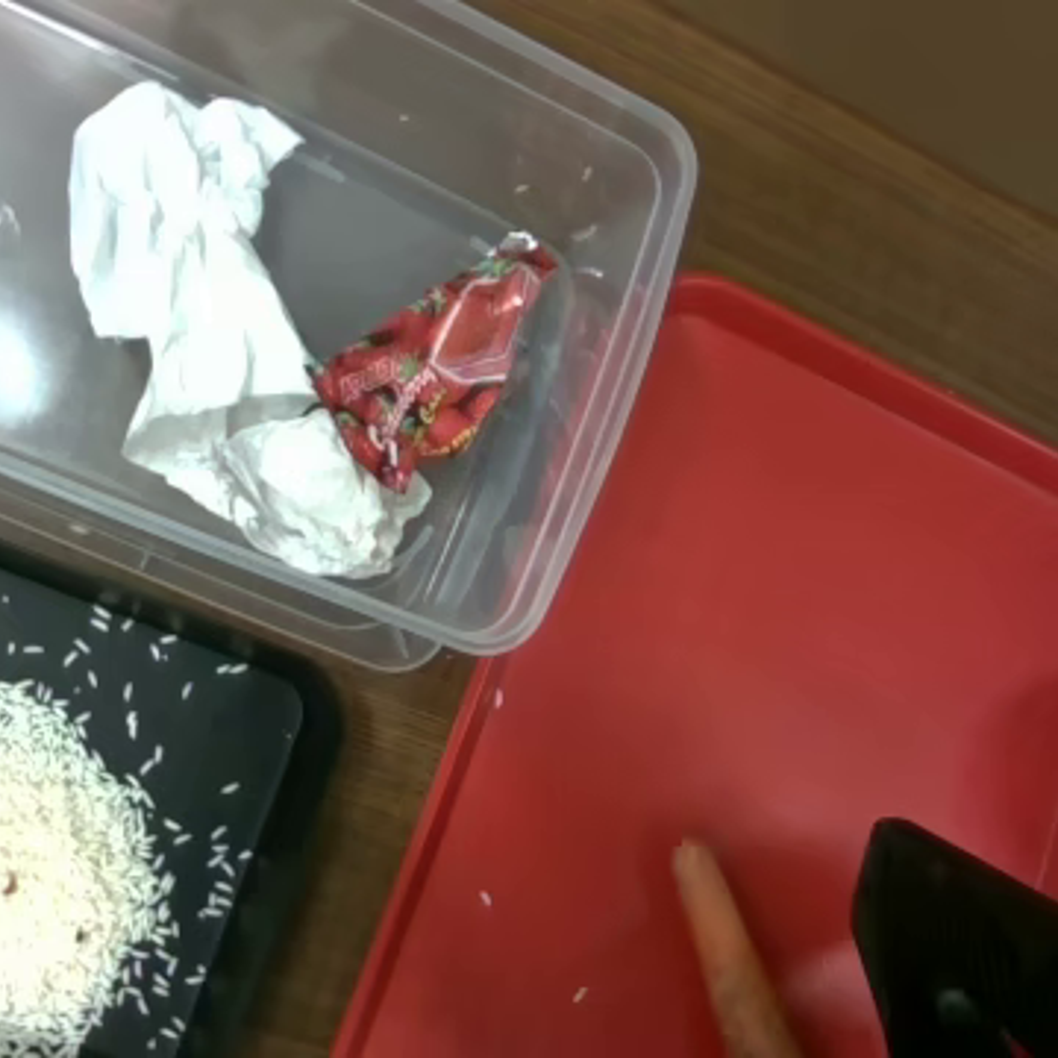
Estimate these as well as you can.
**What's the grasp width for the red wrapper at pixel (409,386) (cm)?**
5cm wide.

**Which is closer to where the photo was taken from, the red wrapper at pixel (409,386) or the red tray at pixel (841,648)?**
The red wrapper.

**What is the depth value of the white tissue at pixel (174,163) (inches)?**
I'd say 13in.

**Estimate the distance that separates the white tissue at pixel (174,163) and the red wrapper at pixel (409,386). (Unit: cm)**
Roughly 11cm in a straight line.

